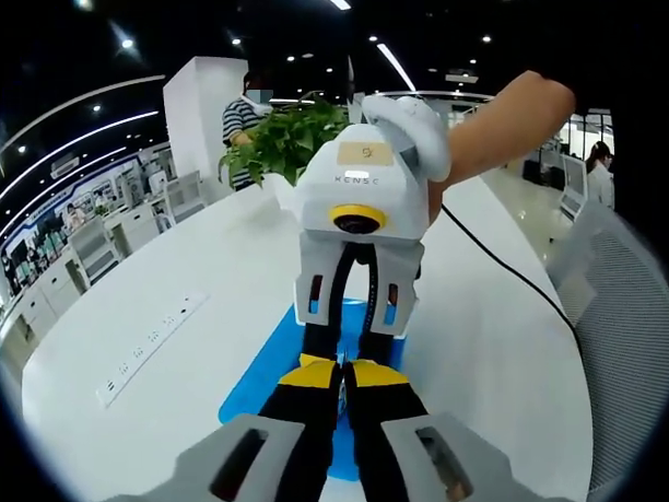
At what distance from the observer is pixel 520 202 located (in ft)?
8.971

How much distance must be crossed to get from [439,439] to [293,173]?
58.4cm

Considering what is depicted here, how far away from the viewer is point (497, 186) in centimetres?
346.0

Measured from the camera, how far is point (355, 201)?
0.097m

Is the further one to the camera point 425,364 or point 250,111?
point 250,111

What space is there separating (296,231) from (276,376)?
389 mm

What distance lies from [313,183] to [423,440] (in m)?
0.105

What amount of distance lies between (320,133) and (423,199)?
51.0cm

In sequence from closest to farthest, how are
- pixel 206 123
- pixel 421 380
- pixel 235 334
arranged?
1. pixel 421 380
2. pixel 235 334
3. pixel 206 123

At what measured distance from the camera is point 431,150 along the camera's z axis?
9.6 centimetres

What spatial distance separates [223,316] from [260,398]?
172 millimetres

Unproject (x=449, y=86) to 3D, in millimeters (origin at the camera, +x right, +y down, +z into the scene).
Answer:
(2870, -4191, 4203)

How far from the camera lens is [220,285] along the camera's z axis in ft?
1.254

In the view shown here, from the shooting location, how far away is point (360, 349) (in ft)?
0.464

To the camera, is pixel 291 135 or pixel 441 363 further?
pixel 291 135

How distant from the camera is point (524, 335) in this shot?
197 millimetres

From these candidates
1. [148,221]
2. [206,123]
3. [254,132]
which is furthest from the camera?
[206,123]

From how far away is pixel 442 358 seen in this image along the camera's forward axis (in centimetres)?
20.8

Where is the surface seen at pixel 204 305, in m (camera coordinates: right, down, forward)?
(-0.219, 0.090, 0.337)

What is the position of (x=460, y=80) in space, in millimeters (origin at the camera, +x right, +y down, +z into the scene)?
(3049, -4235, 3866)

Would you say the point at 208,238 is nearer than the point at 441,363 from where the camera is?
No

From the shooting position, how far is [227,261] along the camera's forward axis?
1.511 ft

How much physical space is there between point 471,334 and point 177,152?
12.653 feet
